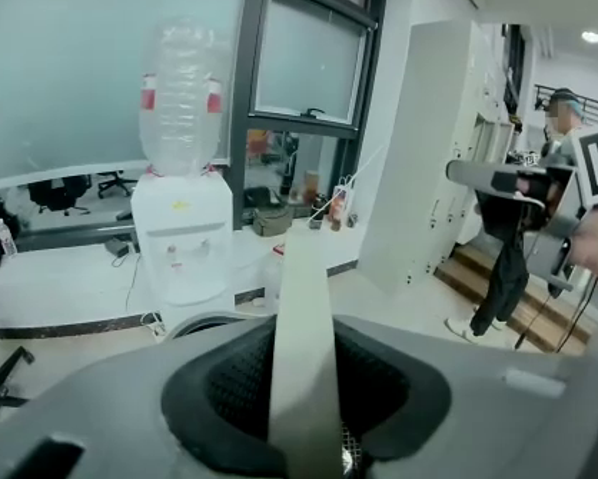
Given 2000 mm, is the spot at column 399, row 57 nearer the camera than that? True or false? true
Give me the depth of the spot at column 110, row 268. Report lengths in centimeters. Roughly 85.0 cm.
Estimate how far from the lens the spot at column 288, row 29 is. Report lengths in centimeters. It's about 90.9 cm away.
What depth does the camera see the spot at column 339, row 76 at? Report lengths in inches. Close to 48.3 in.
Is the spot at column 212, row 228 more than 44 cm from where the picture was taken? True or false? true
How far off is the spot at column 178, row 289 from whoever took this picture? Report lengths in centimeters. The depth is 73.5 cm.
